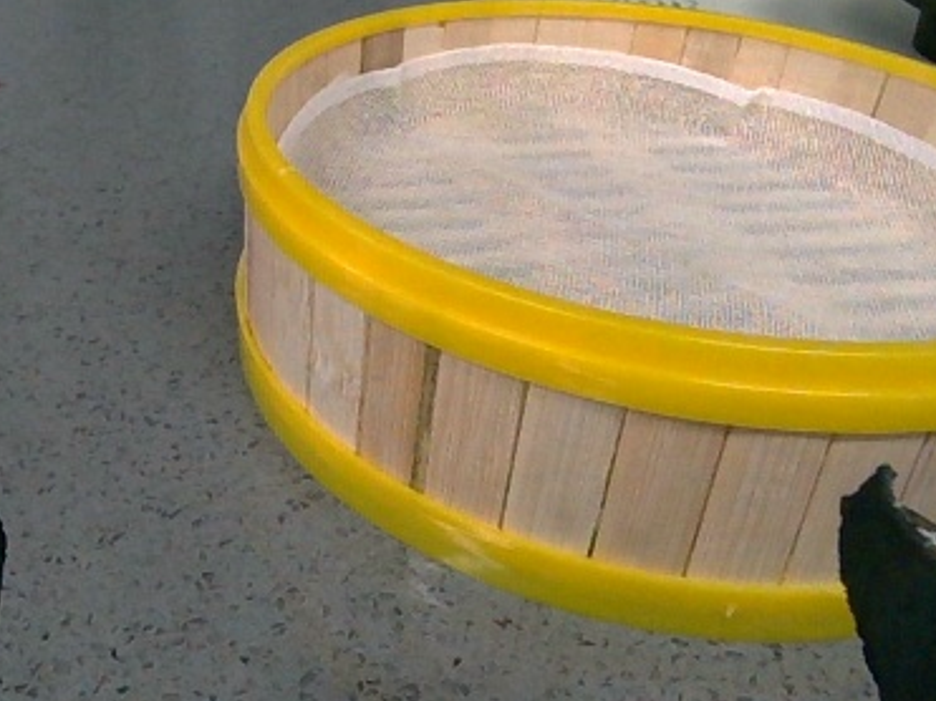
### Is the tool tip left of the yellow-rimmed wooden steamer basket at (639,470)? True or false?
True

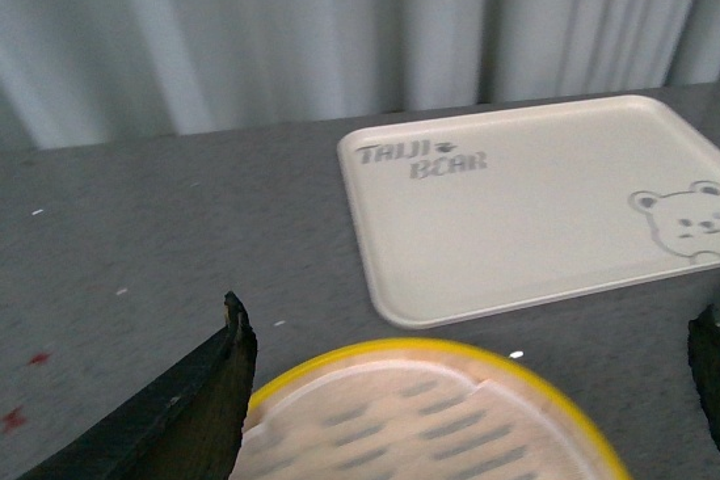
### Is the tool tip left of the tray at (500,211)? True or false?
True

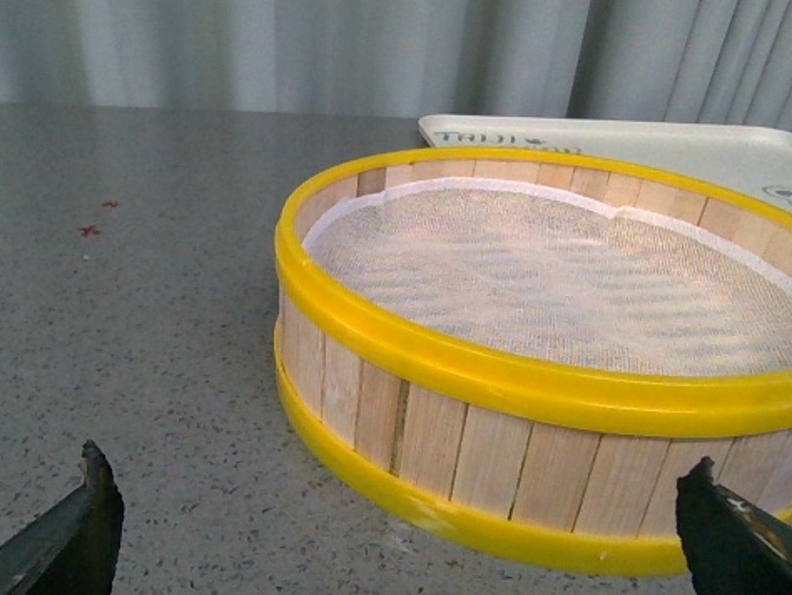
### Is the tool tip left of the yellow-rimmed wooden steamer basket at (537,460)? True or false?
True

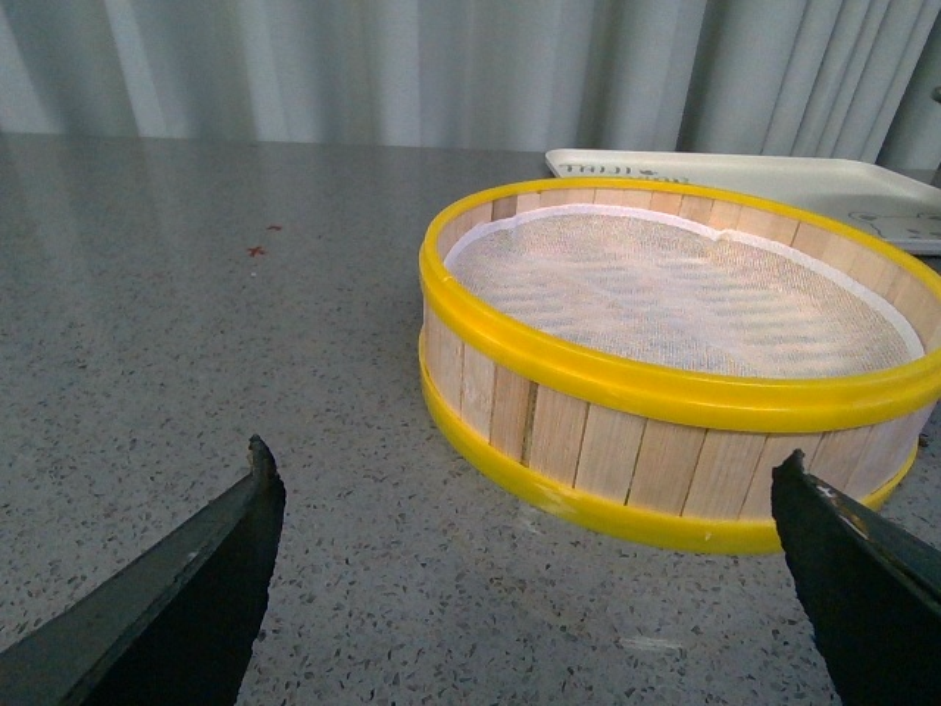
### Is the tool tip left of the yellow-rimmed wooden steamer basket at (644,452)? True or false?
True

